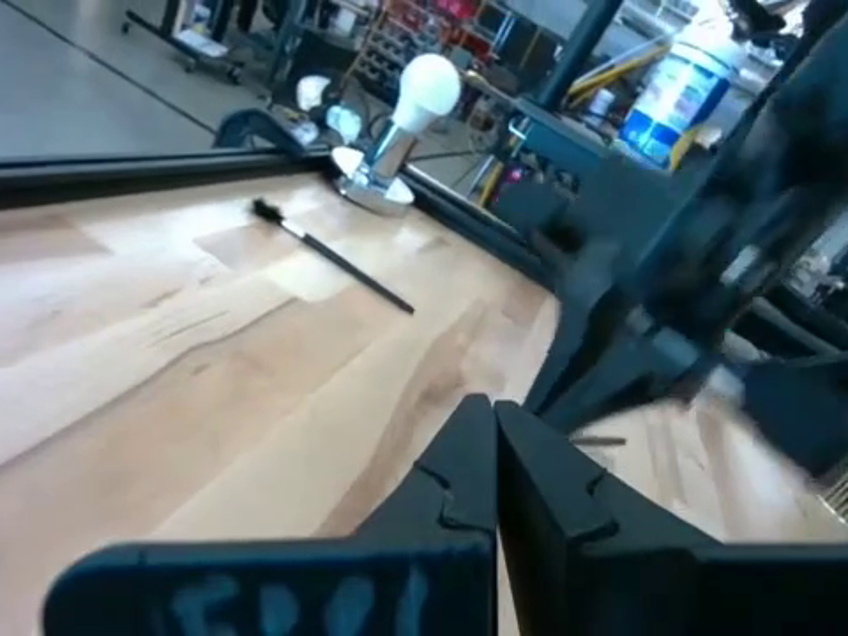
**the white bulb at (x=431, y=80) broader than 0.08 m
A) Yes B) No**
B

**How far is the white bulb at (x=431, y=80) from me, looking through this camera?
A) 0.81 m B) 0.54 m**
B

